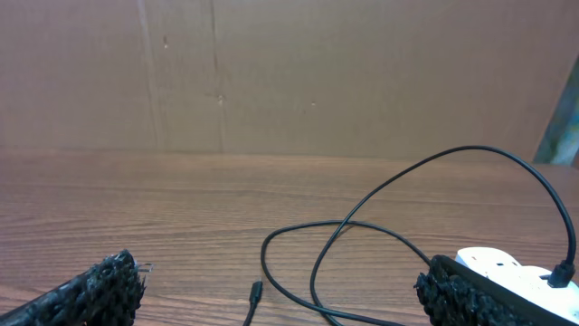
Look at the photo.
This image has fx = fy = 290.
lateral move to align with the connector near (x=564, y=272): Right by 238 millimeters
the connector near (x=564, y=272) depth: 251 millimeters
